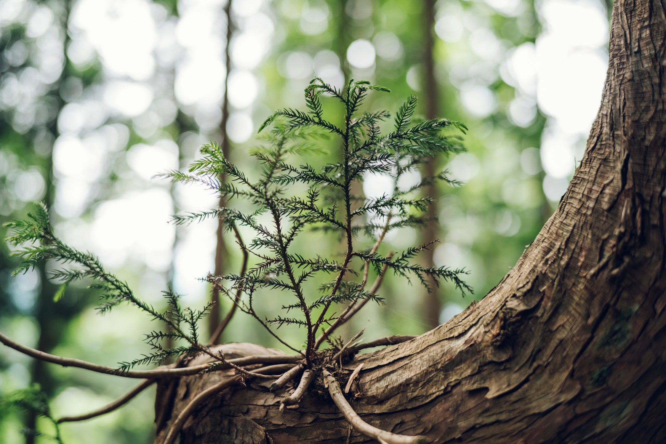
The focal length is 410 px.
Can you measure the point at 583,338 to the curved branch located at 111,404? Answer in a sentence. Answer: The 3D distance between the point at 583,338 and the curved branch located at 111,404 comes to 34.9 centimeters.
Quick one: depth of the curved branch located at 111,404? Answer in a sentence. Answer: The curved branch located at 111,404 is at a depth of 34.1 centimeters.
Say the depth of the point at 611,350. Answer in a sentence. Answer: The camera is separated from the point at 611,350 by 20.9 centimeters.
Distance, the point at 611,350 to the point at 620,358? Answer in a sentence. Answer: The segment joining the point at 611,350 and the point at 620,358 has a length of 0.5 centimeters.
